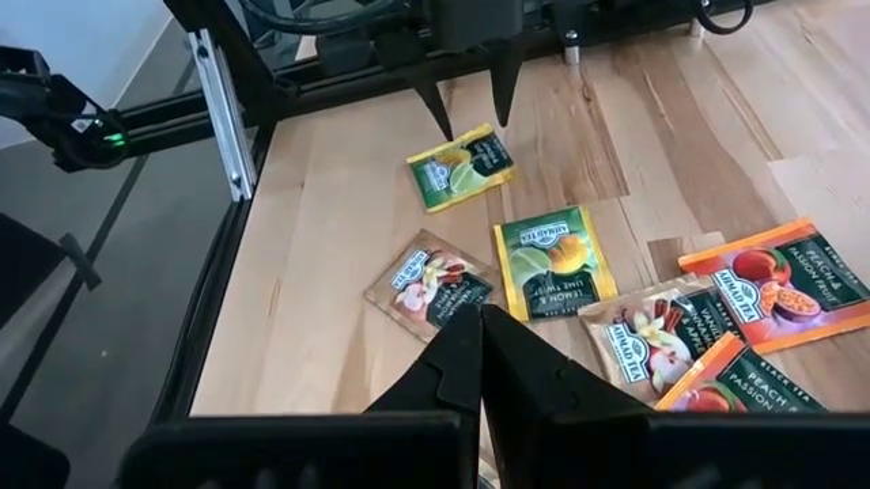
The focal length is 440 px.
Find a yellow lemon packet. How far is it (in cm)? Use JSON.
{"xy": [466, 165], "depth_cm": 35.3}
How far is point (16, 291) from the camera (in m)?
1.643
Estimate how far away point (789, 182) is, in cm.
27.7
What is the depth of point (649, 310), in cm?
25.0
